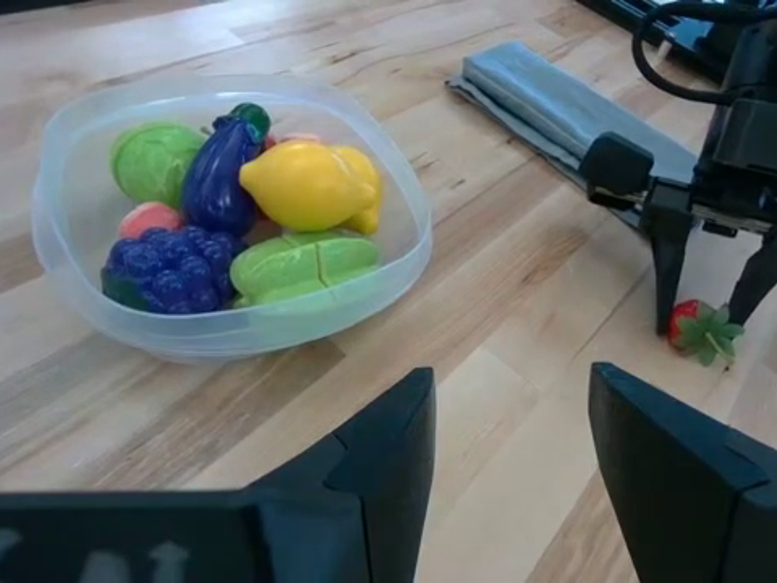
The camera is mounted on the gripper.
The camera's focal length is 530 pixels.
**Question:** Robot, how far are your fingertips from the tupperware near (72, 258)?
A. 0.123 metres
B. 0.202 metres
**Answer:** B. 0.202 metres

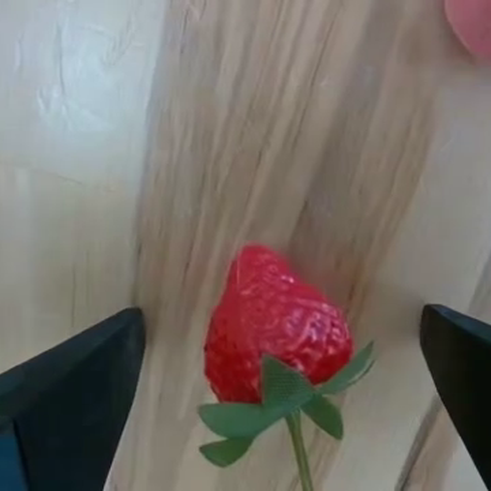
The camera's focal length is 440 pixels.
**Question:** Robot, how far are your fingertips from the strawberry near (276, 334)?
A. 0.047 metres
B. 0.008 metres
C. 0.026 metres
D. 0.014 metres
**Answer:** C. 0.026 metres

